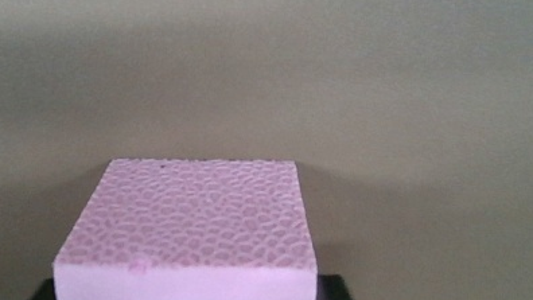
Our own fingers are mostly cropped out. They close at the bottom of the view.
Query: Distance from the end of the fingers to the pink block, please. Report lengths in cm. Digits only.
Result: 5.7
